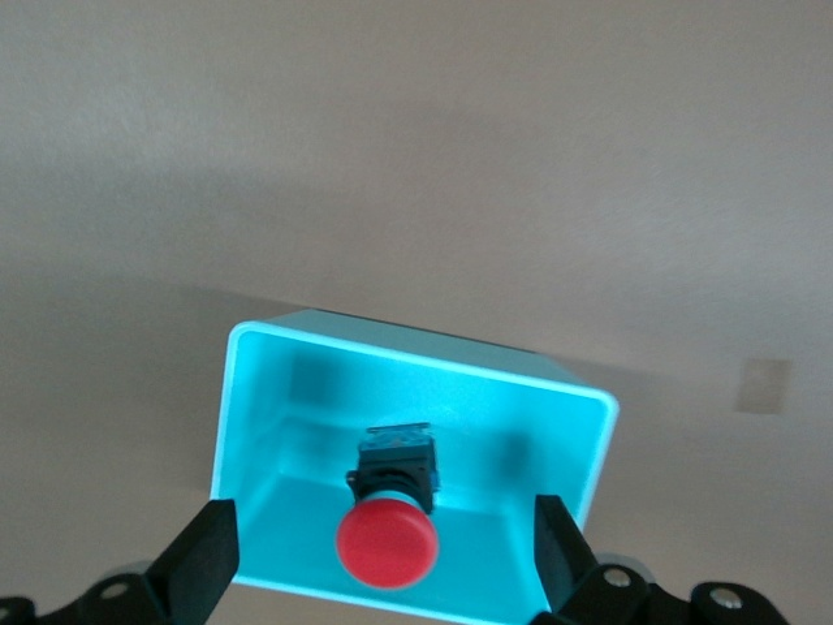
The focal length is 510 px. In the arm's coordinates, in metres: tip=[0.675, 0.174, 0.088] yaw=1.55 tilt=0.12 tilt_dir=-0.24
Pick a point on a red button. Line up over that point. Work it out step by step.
Red button: pixel (385, 541)
Spot straight below the gripper: (406, 394)
Error right in the image ≈ -0.004 m
Error up in the image ≈ -0.031 m
Image right, in the arm's axes = (cos(yaw), sin(yaw)) = (cos(1.55), sin(1.55)) = (0.021, 1.000)
Image up, in the arm's axes = (-sin(yaw), cos(yaw)) = (-1.000, 0.021)
Move = error right · image right + error up · image up = -0.004 · (0.021, 1.000) + (-0.031) · (-1.000, 0.021) = (0.031, -0.005) m
Target = tip + move = (0.675, 0.174) + (0.031, -0.005) = (0.706, 0.169) m
Length of the move = √(0.031² + (-0.005)²) = 0.031 m
Already lined up (within 0.02 m)? 0.031 ≥ 0.02, so no
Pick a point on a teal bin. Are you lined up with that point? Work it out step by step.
Teal bin: pixel (522, 430)
Spot straight below the gripper: (406, 394)
Error right in the image ≈ 0.062 m
Error up in the image ≈ -0.021 m
Image right, in the arm's axes = (cos(yaw), sin(yaw)) = (cos(1.55), sin(1.55)) = (0.021, 1.000)
Image up, in the arm's axes = (-sin(yaw), cos(yaw)) = (-1.000, 0.021)
Move = error right · image right + error up · image up = 0.062 · (0.021, 1.000) + (-0.021) · (-1.000, 0.021) = (0.022, 0.062) m
Target = tip + move = (0.675, 0.174) + (0.022, 0.062) = (0.697, 0.236) m
Length of the move = √(0.022² + 0.062²) = 0.066 m
Lined up (within 0.02 m)? 0.066 ≥ 0.02, so no
